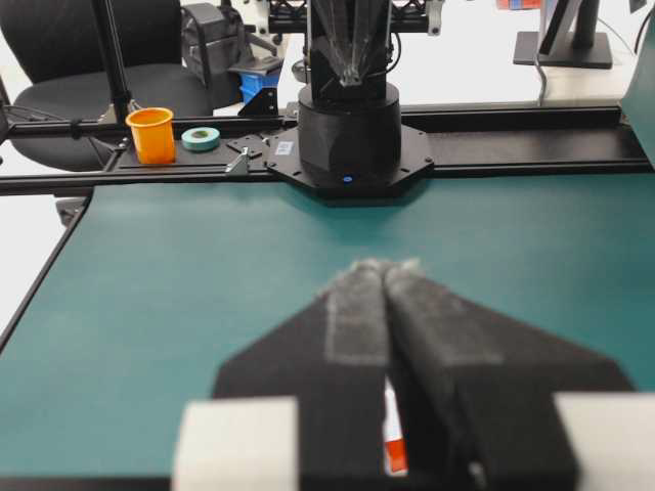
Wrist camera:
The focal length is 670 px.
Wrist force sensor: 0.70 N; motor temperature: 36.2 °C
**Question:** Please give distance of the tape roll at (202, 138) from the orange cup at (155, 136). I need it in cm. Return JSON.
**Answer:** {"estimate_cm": 7}

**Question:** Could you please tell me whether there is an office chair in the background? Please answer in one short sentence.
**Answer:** Yes, there is an office chair in the background.

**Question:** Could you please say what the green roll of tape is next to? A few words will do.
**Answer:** Next to the orange cup

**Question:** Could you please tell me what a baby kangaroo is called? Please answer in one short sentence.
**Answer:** A baby kangaroo is called a joey.

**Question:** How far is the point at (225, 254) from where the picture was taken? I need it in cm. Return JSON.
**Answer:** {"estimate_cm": 67}

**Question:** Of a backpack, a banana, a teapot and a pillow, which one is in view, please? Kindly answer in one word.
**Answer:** Backpack

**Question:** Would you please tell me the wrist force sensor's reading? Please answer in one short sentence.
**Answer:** The wrist force sensor reads 0.70 N.

